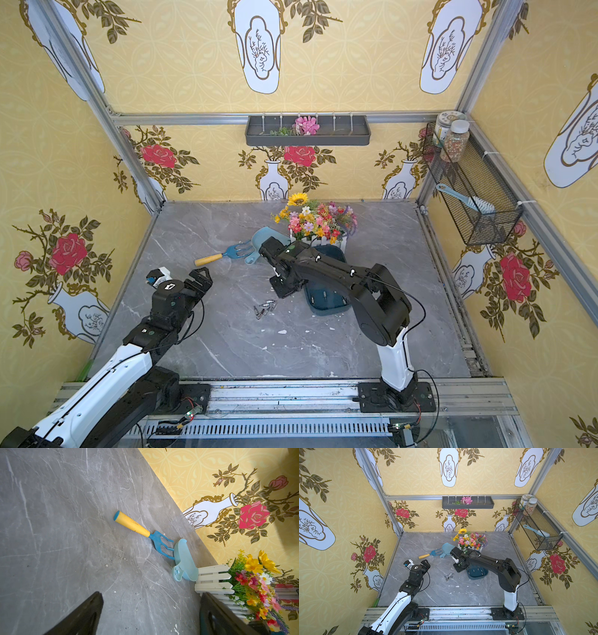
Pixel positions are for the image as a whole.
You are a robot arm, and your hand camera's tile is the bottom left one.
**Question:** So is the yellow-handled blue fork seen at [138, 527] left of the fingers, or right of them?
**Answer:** Left.

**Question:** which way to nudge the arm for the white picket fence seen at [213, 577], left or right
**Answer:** Right.

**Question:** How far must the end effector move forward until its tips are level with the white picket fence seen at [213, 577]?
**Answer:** 20.5 cm.

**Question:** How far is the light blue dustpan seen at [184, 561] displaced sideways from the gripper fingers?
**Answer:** Right 12.9 cm.

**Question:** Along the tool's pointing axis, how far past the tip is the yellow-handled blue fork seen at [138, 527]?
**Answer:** 19.0 cm.

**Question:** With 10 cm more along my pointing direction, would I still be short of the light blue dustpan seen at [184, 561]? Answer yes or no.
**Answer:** Yes.

